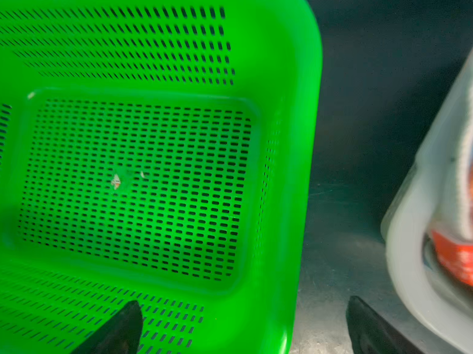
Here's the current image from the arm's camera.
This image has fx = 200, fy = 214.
- How far is the white basket @ <412, 242> from the fingertips, broken down into sideways, up-down and forward-back (mm)? Just the number. Count left and up and forward as positive.
= -81, +21, +12
